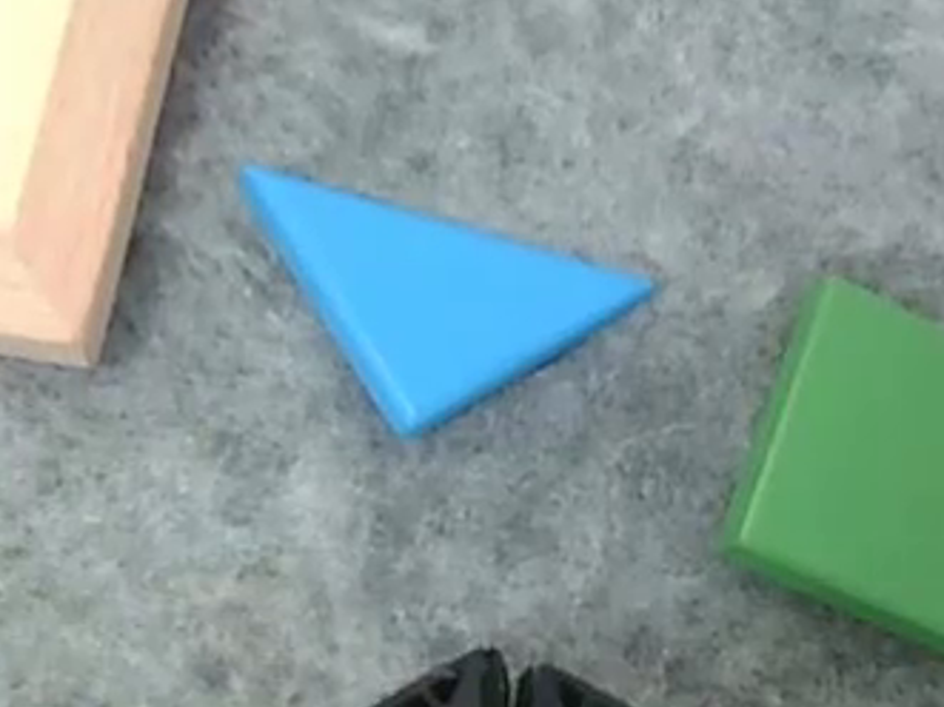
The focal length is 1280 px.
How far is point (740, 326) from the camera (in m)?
0.161
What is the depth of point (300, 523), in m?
0.144
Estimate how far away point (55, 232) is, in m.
0.135
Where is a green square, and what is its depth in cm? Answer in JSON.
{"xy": [902, 463], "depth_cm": 15.2}
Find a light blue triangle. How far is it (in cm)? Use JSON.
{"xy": [434, 306], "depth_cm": 14.4}
